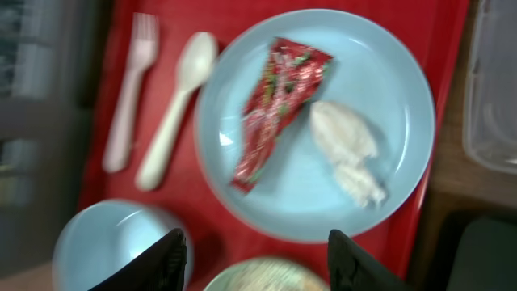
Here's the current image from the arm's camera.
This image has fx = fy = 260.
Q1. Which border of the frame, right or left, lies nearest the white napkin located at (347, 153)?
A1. right

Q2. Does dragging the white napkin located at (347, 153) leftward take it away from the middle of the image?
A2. no

